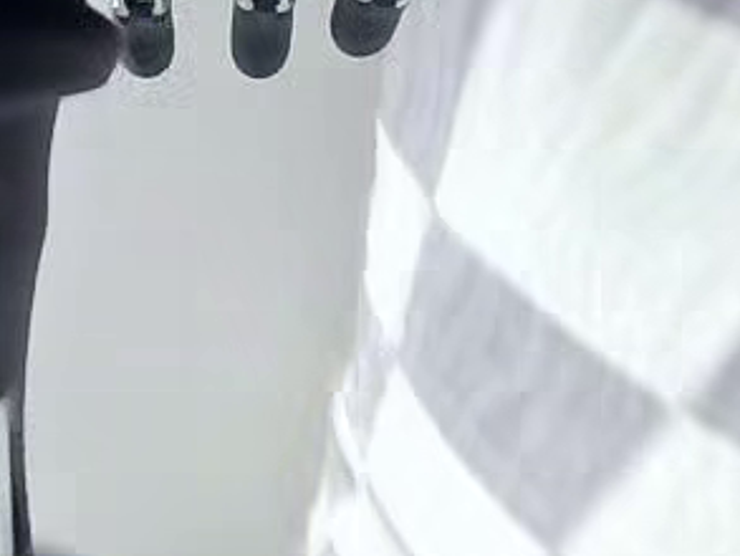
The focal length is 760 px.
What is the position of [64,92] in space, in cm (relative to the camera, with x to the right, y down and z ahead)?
(-2.3, -1.4, 5.4)

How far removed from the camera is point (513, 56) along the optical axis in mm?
378

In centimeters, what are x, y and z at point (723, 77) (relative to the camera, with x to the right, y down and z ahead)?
(12.7, -7.6, 31.9)

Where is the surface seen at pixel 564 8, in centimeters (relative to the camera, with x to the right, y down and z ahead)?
(8.0, -11.4, 34.4)

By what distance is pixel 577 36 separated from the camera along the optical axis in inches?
13.73

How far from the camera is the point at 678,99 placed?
0.335m

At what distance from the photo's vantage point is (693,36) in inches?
12.52

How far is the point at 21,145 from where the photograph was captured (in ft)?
0.175

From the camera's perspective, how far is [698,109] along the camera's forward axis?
13.06 inches

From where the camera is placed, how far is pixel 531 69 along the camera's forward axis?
0.375 m

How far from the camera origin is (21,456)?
7.5 centimetres

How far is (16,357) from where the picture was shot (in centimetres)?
6.0
